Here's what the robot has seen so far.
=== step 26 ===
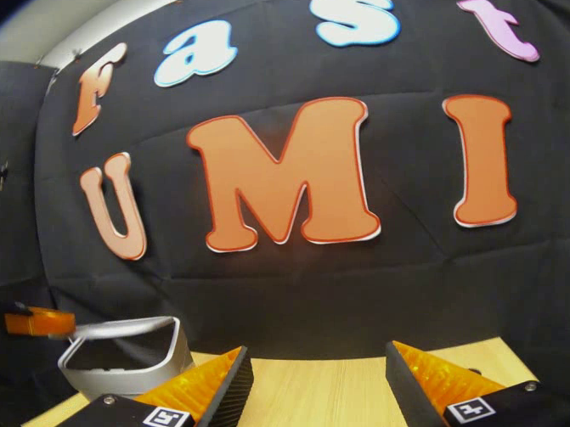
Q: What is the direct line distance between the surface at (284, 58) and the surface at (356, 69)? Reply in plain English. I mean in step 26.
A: It's about 14.9cm.
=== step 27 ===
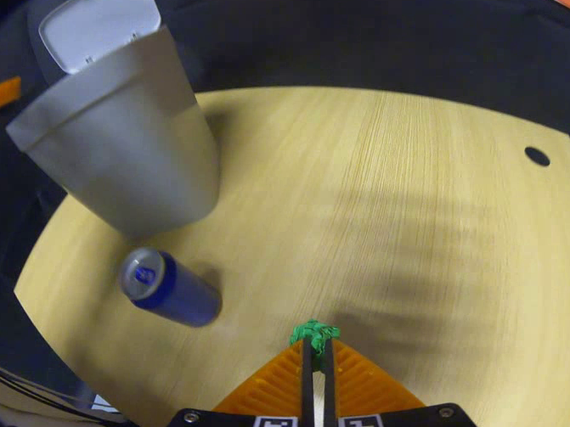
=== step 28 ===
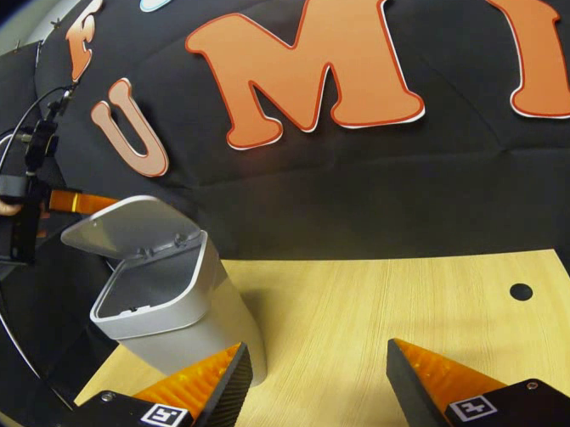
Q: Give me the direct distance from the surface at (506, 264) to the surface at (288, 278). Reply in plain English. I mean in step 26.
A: Best guess: 49.7cm.
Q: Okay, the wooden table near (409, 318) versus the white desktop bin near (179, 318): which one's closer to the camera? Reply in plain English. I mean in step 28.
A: The nearer one is the white desktop bin.
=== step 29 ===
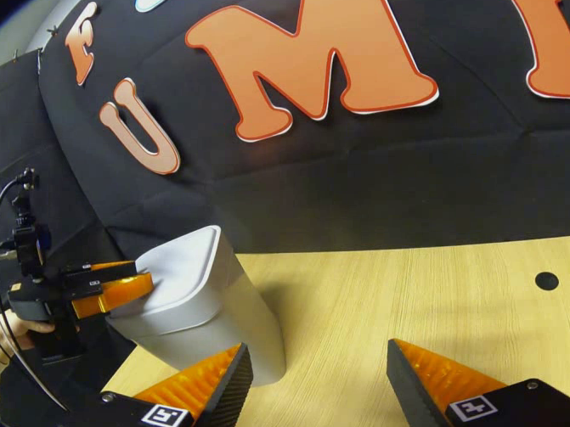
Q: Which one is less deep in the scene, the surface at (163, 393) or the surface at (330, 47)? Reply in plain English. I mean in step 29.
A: The surface at (163, 393), I think.
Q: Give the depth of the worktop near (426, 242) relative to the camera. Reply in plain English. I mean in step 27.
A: Its depth is about 22.8cm.
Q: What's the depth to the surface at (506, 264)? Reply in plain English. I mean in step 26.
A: I'd estimate 45.2cm.
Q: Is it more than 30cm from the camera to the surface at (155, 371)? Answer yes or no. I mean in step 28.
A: Yes
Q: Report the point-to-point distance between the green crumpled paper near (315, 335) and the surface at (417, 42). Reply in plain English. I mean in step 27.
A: 39.2cm
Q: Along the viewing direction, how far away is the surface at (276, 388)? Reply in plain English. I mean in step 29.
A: I'd estimate 39.6cm.
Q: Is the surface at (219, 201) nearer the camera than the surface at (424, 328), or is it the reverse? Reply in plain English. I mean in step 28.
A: Should be the surface at (424, 328).
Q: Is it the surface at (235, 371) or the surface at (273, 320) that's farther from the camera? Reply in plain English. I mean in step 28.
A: The surface at (273, 320) is the more distant one.
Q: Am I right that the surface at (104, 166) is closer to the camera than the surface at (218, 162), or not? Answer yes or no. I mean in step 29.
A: No
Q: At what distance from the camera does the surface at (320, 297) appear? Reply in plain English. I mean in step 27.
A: Its depth is about 22.3cm.
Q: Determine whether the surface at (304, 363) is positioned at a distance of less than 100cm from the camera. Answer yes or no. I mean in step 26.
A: Yes
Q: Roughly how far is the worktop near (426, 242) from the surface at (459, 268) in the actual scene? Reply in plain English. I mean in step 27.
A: Around 4.2cm.
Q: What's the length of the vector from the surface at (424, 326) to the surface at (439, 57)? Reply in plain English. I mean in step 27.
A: I get 37.0cm.
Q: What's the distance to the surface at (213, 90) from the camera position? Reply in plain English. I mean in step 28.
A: Roughly 49.2cm.
